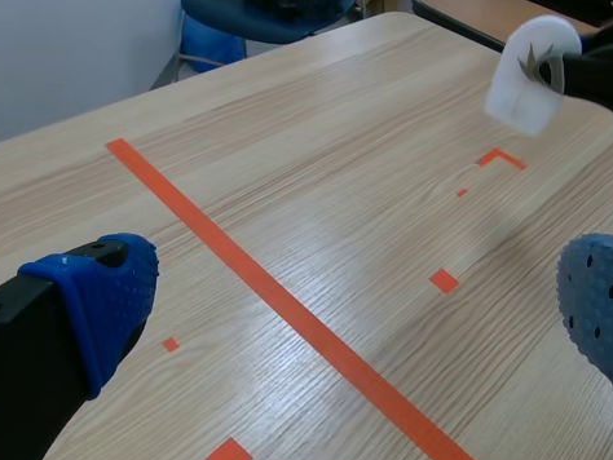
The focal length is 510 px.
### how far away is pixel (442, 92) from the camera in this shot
~64.0 centimeters

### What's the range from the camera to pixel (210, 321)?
~37.2 centimeters

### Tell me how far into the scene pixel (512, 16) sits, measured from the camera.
~84.2 centimeters

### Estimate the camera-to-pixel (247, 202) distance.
~46.7 centimeters

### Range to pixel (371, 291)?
~40.3 centimeters

